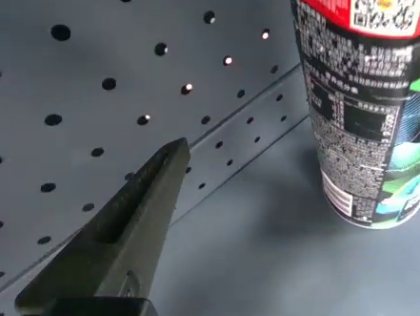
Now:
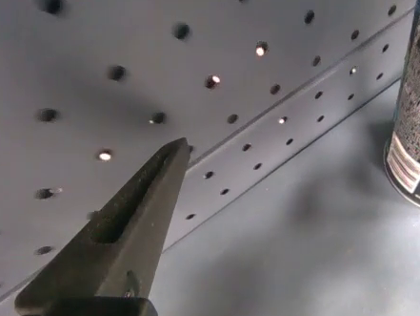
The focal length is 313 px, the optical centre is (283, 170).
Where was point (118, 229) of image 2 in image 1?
on the gripper
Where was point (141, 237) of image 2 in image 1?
on the gripper
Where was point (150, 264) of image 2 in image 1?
on the gripper
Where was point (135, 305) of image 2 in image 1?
on the gripper
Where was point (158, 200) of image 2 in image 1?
on the gripper
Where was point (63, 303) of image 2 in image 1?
on the gripper
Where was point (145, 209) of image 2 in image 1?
on the gripper
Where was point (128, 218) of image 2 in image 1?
on the gripper
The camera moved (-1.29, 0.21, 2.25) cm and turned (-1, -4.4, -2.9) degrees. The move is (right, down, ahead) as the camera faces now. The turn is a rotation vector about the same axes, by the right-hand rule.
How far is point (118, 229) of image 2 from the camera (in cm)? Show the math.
In image 1: it moves with the camera, so can't triangulate
Estimated depth ≈ 8.4 cm
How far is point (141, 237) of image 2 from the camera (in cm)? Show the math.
In image 1: it moves with the camera, so can't triangulate
Estimated depth ≈ 8.4 cm
